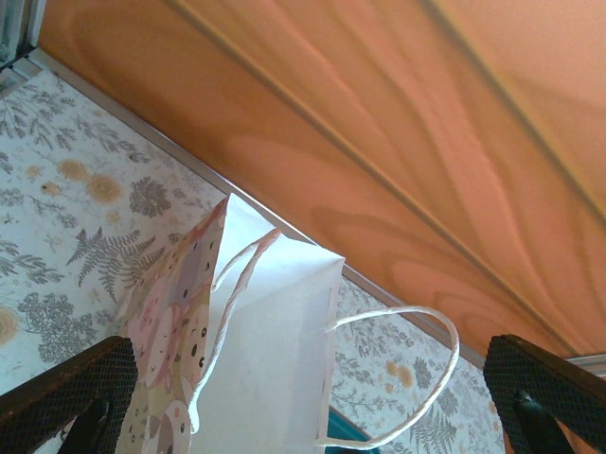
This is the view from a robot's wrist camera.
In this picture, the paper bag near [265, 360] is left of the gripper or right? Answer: left
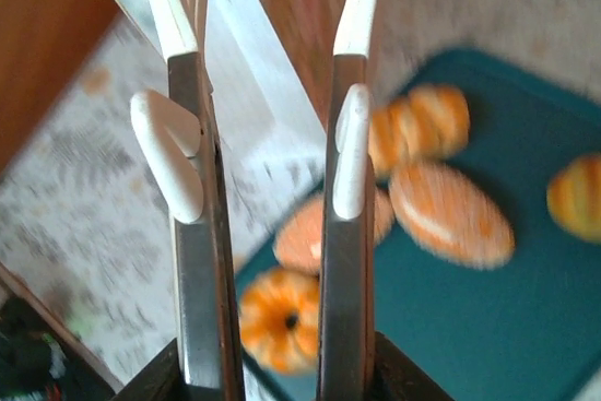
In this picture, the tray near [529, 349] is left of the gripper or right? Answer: right
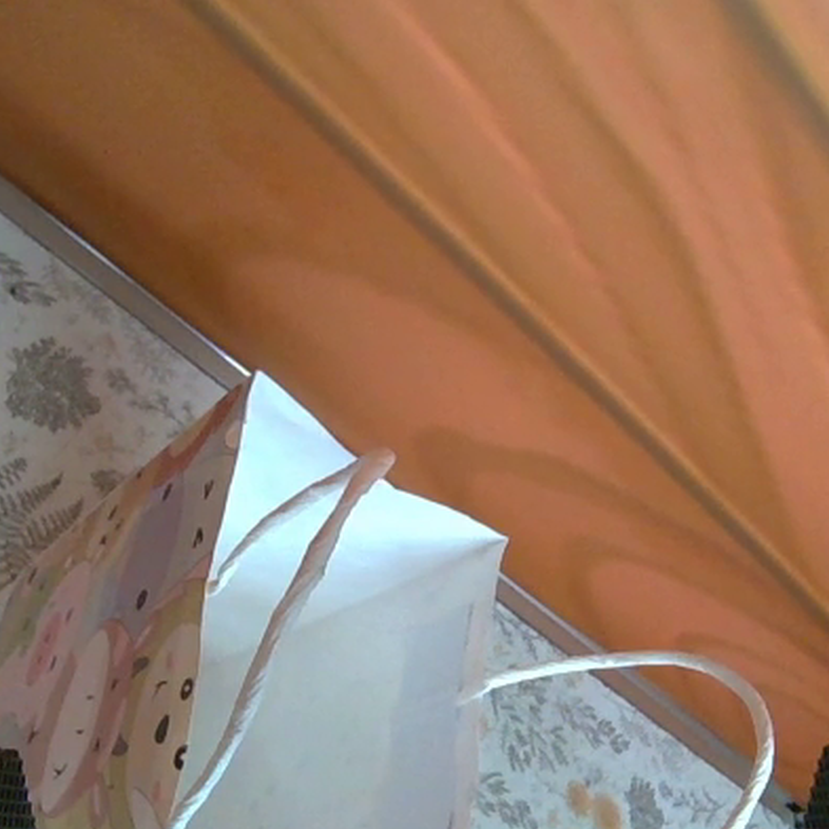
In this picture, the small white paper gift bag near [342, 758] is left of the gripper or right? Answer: left
